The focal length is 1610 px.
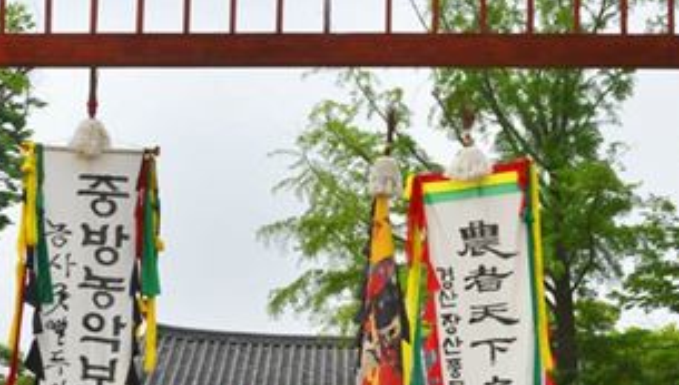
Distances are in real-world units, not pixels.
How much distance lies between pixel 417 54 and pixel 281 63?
0.86 metres

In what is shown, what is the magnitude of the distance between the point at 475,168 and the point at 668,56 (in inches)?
115

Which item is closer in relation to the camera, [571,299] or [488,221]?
[488,221]

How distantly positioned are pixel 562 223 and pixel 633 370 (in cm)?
291

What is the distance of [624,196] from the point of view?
896 inches

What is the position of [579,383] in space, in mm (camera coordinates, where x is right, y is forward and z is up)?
(3405, 22611, -2710)

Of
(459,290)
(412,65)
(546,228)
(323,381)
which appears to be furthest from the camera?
(323,381)

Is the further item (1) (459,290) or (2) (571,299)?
(2) (571,299)

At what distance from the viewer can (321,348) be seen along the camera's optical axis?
30.8 meters

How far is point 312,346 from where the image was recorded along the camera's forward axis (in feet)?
102

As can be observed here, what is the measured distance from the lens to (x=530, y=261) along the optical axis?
1260cm

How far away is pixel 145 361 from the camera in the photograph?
427 inches

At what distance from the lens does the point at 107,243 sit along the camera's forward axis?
10.9 m

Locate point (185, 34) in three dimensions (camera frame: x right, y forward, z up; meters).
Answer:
(-0.97, 10.27, 1.00)

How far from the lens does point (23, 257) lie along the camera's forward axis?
10.8 metres

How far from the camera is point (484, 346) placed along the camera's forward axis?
497 inches

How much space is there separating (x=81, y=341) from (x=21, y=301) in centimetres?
48

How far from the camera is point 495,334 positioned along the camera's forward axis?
41.2ft

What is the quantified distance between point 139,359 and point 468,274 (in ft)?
10.1

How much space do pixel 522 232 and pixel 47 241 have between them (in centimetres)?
386

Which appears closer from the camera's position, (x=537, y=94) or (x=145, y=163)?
(x=145, y=163)

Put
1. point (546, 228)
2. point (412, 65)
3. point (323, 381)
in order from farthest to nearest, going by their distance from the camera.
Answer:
point (323, 381), point (546, 228), point (412, 65)

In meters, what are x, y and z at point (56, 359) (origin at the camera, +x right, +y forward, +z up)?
(-1.88, 10.76, -1.11)
